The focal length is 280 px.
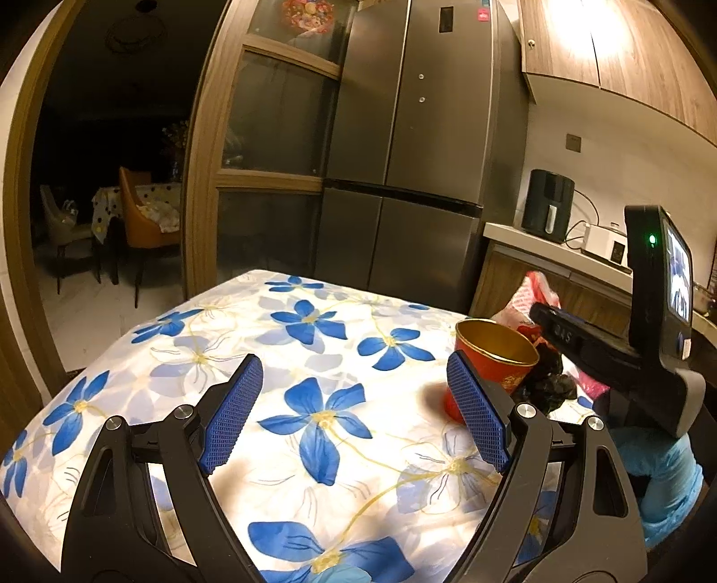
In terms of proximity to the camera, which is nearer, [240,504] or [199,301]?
[240,504]

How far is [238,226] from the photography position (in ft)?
3.358

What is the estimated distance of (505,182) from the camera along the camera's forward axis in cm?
91.5

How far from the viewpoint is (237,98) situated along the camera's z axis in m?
0.792

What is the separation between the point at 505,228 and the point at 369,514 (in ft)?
2.908

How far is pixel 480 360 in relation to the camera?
0.190 meters

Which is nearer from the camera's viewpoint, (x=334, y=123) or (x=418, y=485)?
(x=418, y=485)

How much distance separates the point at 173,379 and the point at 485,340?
0.939ft

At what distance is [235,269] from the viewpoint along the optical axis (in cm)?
108.6

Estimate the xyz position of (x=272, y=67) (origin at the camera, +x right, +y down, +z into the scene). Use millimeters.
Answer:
(-346, -902, 826)

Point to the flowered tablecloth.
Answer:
(314,359)

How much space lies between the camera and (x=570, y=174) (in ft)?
3.158

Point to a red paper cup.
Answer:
(496, 359)

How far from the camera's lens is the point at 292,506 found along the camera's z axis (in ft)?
0.398

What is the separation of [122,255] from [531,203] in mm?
2947

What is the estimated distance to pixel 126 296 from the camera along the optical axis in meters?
1.415

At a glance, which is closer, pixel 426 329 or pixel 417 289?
pixel 426 329

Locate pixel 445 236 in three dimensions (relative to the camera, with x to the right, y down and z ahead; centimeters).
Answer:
(28.7, -15.6, 83.1)

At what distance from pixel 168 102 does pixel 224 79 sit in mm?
1642
